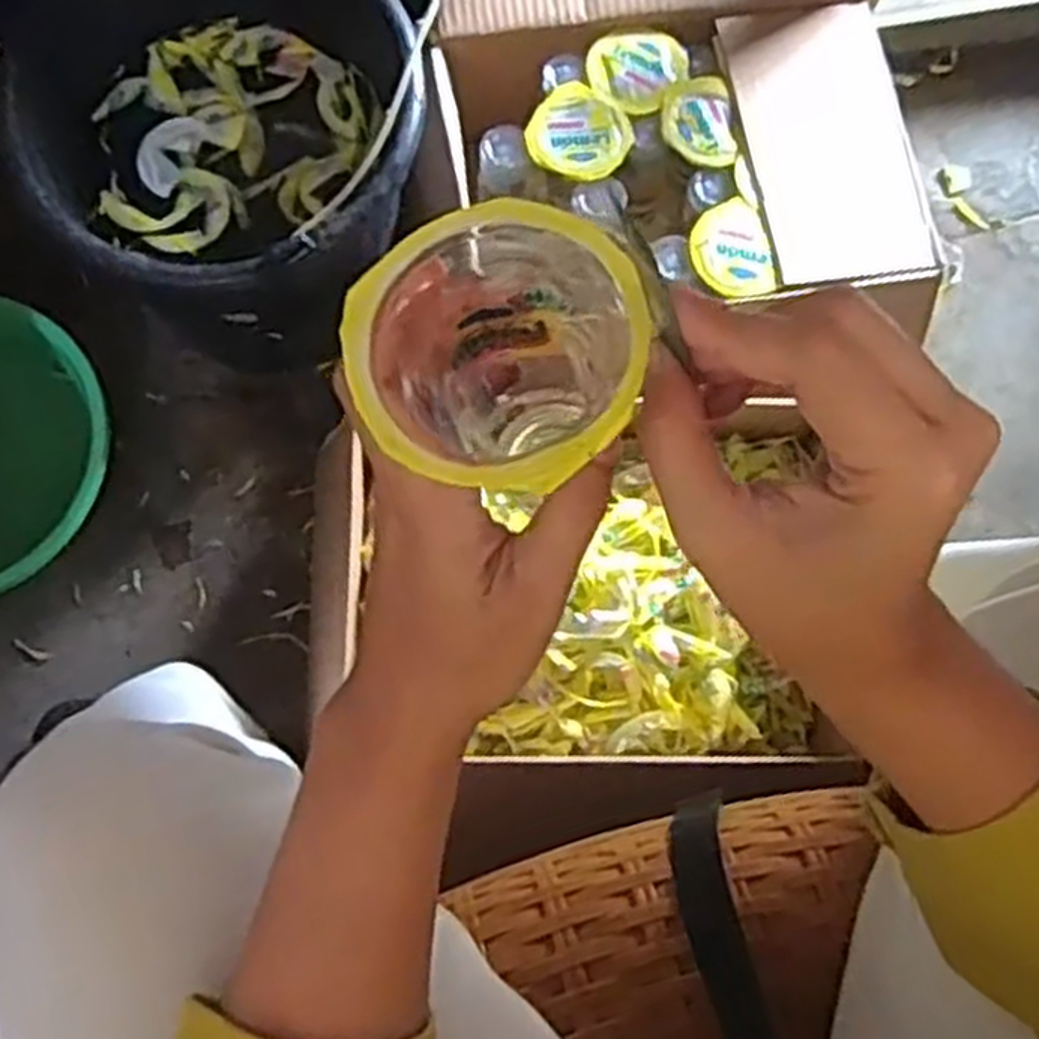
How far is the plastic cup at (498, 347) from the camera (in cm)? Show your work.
Opposite edges: (339, 335), (656, 335)
Physical size ≈ 8.7 cm
Apparent size = 656 - 339 = 317 px
Focal length ≈ 1080 px
Depth = focal length · physical size / apparent size = 1080 · 8.7 / 317 = 29.6 cm
